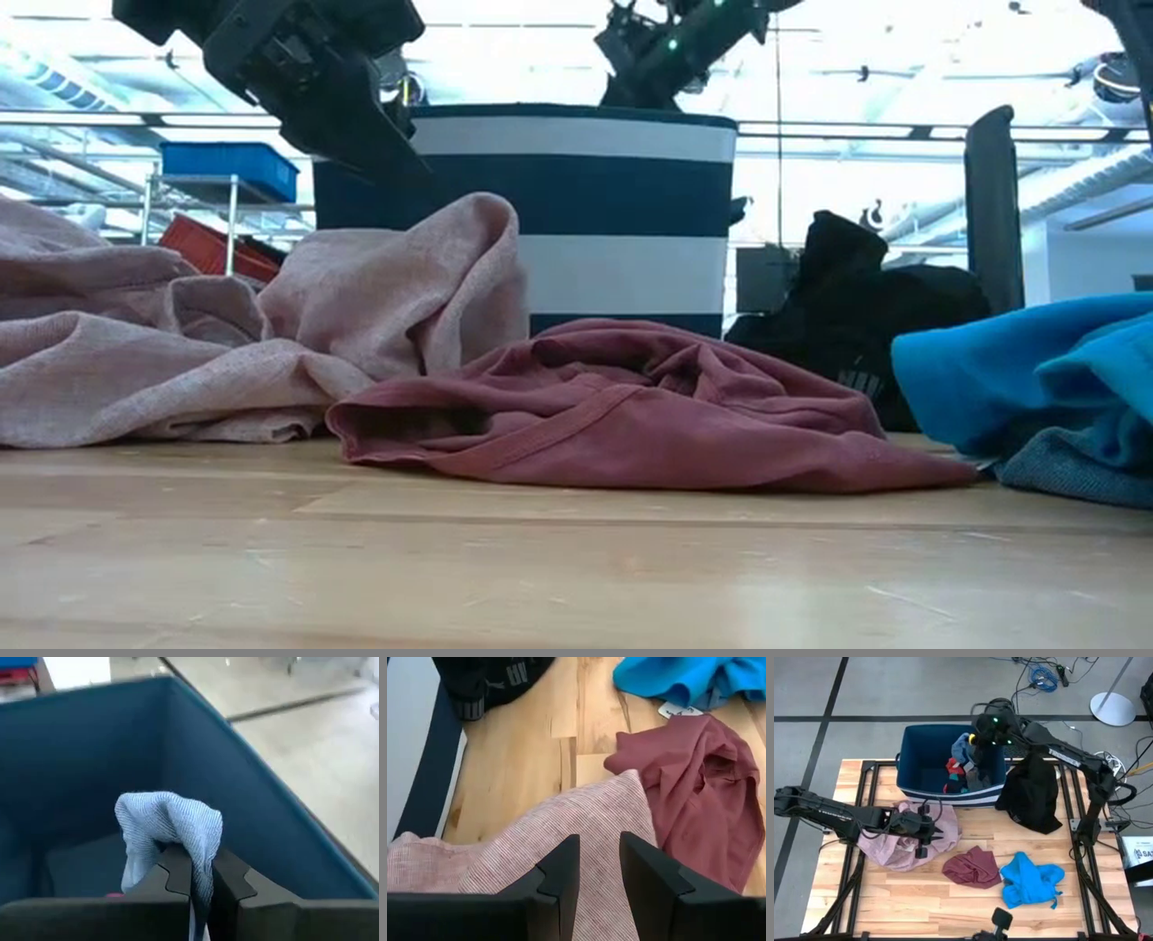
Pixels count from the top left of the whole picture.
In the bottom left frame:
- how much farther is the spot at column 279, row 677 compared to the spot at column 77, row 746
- approx. 215 cm
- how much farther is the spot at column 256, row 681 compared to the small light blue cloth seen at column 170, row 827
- approx. 226 cm
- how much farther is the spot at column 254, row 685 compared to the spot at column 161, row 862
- approx. 224 cm
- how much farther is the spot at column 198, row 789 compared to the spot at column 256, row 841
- approx. 7 cm
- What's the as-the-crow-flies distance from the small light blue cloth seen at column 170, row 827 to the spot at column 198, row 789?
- approx. 21 cm
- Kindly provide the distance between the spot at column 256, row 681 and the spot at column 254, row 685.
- approx. 7 cm
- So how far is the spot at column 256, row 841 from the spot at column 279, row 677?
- approx. 261 cm
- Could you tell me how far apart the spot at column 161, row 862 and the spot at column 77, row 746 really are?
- approx. 27 cm
